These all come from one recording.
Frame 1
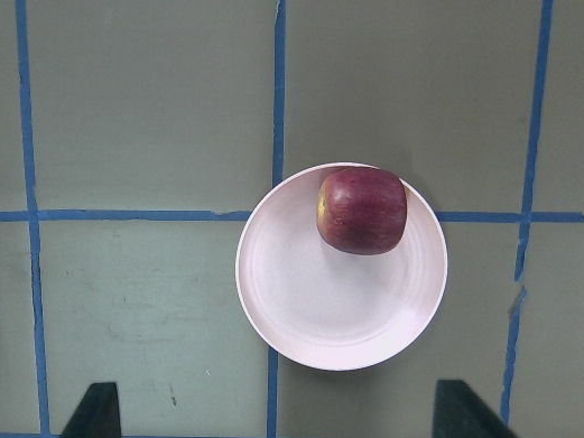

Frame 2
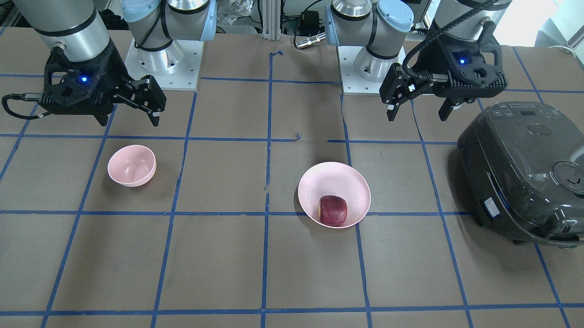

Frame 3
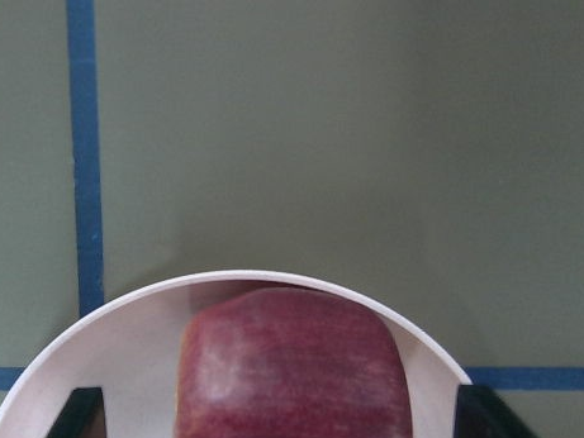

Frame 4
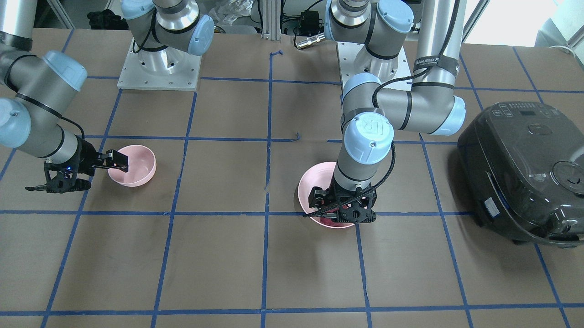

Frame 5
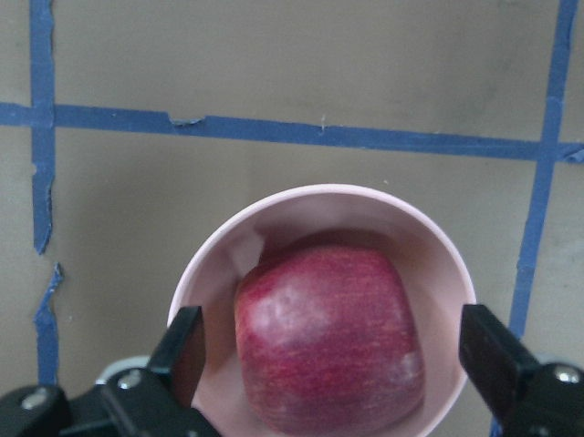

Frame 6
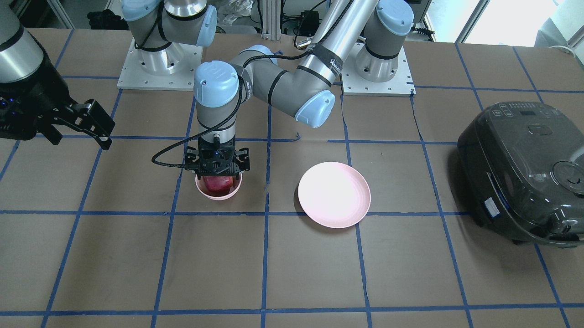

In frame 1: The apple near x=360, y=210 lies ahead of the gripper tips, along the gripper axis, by 28.3cm.
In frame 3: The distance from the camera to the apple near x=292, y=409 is 15.4cm.
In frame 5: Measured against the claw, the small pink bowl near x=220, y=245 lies left.
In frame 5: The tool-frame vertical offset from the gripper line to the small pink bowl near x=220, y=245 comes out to 2.4cm up.
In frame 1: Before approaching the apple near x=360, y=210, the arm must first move 8.2cm right and 2.8cm up.
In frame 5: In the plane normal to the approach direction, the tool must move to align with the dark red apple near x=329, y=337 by 0.1cm left and 0.3cm down.
